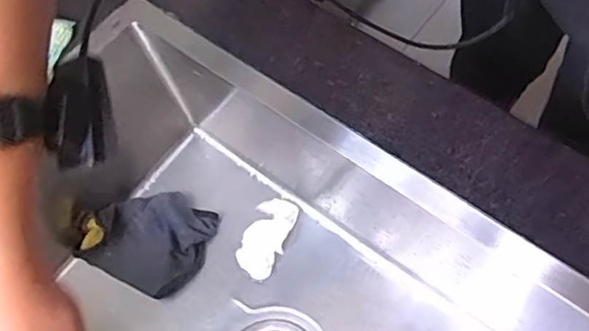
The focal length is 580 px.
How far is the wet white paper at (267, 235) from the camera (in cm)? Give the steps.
Opposite edges: (289, 201), (250, 278)
Real size ≈ 9.7 cm
Apparent size = √((289 − 250)² + (278 − 201)²) = 86 px
Depth = focal length × real size / apparent size = 580 × 9.7 / 86 = 65.4 cm
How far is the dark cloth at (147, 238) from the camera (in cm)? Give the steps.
Opposite edges: (95, 213), (201, 267)
Real size ≈ 13.3 cm
Apparent size = √((201 − 95)² + (267 − 213)²) = 119 px
Depth = focal length × real size / apparent size = 580 × 13.3 / 119 = 64.8 cm
